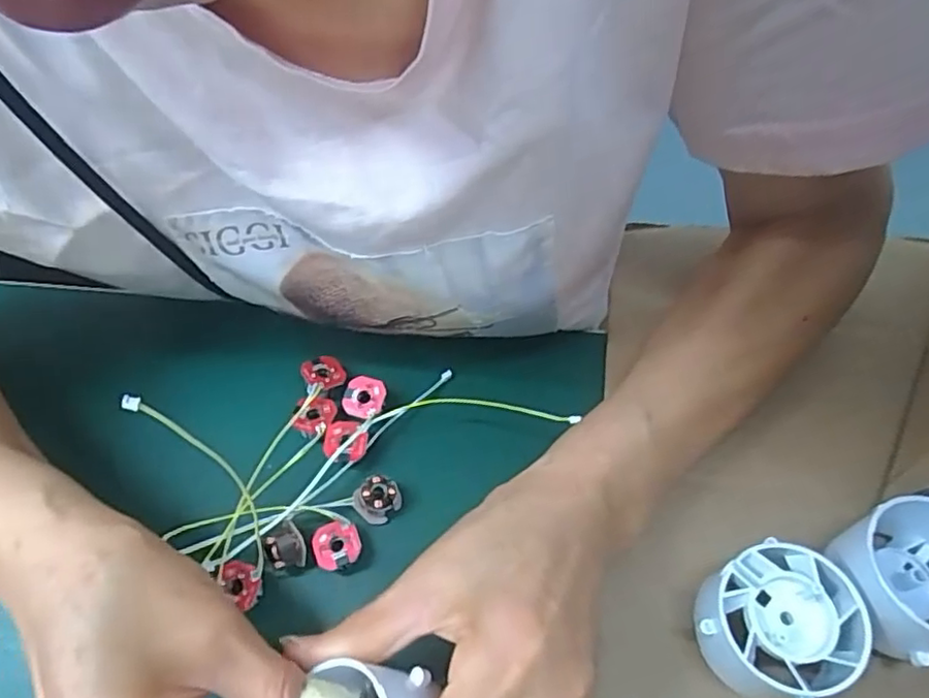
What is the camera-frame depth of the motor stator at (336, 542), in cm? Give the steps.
Edges: (310, 544), (362, 544)
Physical size across the line of sight ≈ 2.2 cm
Apparent size = 362 − 310 = 52 px
Focal length ≈ 640 px
Distance = focal length × physical size / apparent size = 640 × 2.2 / 52 = 27.1 cm
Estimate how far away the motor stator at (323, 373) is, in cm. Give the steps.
Edges: (299, 373), (346, 373)
Physical size across the line of sight ≈ 2.3 cm
Apparent size = 346 − 299 = 47 px
Distance = focal length × physical size / apparent size = 640 × 2.3 / 47 = 31.3 cm
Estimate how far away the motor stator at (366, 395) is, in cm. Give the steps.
Edges: (372, 377), (358, 419)
Physical size across the line of sight ≈ 2.1 cm
Apparent size = √((372 − 358)² + (419 − 377)²) = 44 px
Distance = focal length × physical size / apparent size = 640 × 2.1 / 44 = 30.5 cm
